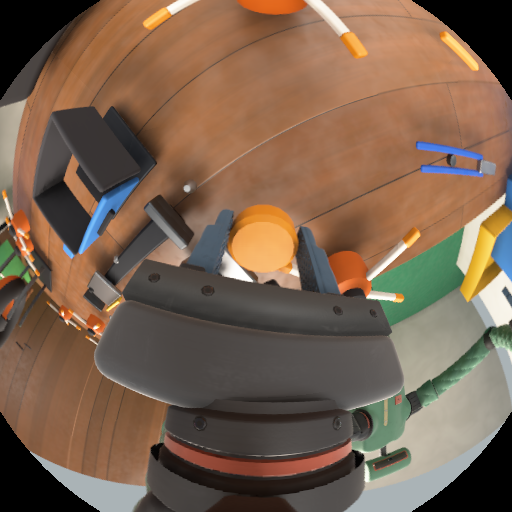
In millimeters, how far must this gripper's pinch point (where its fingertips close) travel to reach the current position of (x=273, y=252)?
25

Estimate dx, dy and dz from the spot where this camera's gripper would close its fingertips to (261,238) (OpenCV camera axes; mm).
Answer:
(-4, 11, -19)

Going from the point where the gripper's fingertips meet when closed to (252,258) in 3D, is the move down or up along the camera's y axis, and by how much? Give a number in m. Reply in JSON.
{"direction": "down", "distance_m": 0.026}

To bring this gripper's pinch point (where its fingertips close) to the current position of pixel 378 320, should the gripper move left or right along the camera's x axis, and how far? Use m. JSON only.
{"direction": "right", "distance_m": 0.047}

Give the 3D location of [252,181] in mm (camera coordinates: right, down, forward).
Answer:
(-5, -108, 245)

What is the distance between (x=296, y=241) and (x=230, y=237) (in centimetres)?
5.0

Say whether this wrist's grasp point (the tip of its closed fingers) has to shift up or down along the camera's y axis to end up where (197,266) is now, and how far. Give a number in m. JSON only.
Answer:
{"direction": "down", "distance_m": 0.029}

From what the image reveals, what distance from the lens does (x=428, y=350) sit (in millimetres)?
1396

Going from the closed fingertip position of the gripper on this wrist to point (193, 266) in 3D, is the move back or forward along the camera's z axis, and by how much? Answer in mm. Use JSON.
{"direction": "back", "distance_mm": 71}

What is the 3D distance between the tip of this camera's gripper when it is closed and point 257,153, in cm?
13.5

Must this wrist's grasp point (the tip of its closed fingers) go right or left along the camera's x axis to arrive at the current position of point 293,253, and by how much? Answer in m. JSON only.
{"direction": "right", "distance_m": 0.022}

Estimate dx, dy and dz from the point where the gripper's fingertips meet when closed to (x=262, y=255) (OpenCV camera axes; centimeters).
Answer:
(-0.3, 2.3, -0.9)

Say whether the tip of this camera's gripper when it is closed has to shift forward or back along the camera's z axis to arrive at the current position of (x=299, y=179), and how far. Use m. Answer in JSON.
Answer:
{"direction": "forward", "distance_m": 0.089}

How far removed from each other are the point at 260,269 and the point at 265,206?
0.170ft

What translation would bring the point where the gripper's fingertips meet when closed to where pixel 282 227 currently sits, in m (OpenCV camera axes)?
(0.011, 0.004, -0.025)

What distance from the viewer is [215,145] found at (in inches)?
8.38

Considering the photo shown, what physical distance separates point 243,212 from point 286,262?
5.3 centimetres

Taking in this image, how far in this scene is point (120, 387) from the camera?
1.14m

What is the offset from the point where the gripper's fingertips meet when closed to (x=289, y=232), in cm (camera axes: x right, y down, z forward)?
(1.7, 0.7, -2.2)

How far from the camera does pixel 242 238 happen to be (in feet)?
0.43
